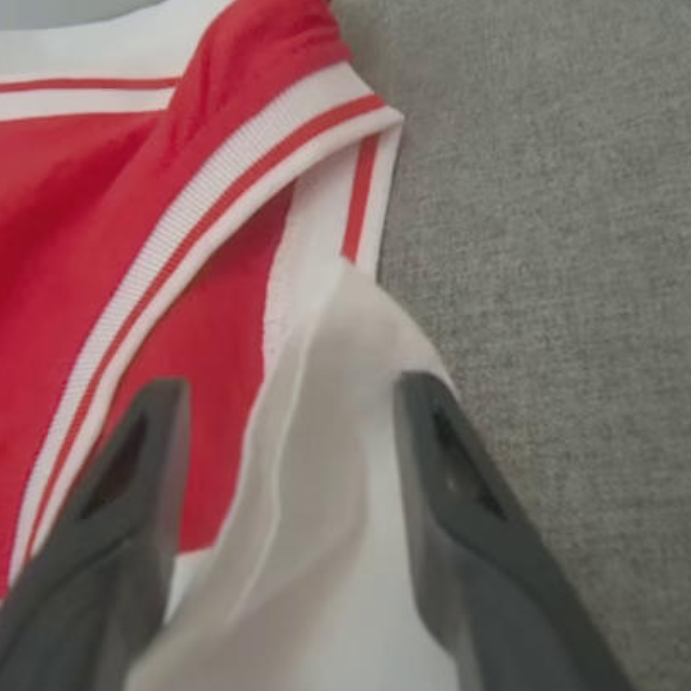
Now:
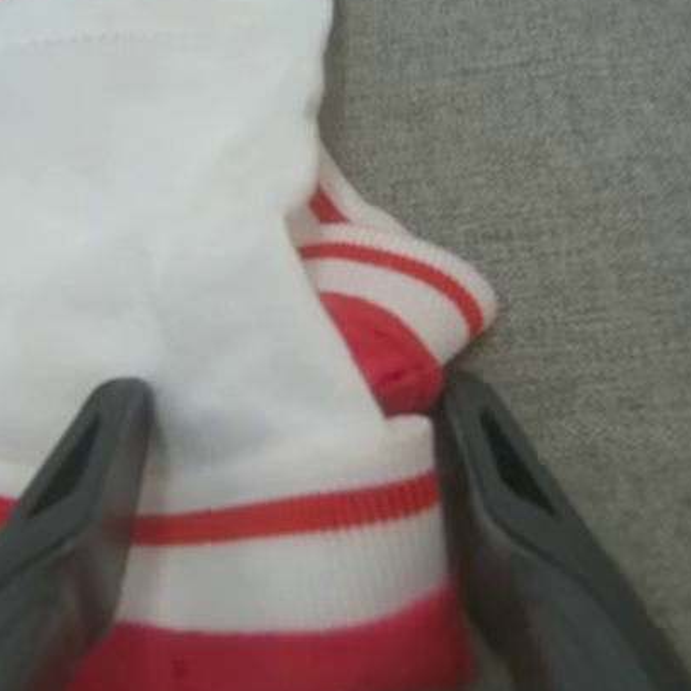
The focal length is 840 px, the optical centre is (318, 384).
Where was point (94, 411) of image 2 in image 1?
on the gripper
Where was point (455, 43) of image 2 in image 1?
[618, 449]
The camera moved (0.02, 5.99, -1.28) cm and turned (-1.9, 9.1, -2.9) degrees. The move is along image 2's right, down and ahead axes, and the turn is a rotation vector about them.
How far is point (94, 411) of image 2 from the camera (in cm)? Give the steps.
Same point in image 1: it moves with the camera, so can't triangulate
Depth: about 9.8 cm
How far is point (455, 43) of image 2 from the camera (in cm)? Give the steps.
Same point in image 1: (618, 449)
Lens distortion: small
Without the rotation = (618, 449) rotated by (1.9, -9.1, 2.9) degrees = (471, 430)
Shift in y = 430 - 43 = 387 px
Pixels from centre = 430 - 384 = 46 px
Depth = (focal length * move down - pixels from centre * move ahead) / shift = (840 * 5.99 - 46 * (-1.28)) / 387 = (5031.6 - (-58.88)) / 387 = 5090.48 / 387 = 13.2 cm
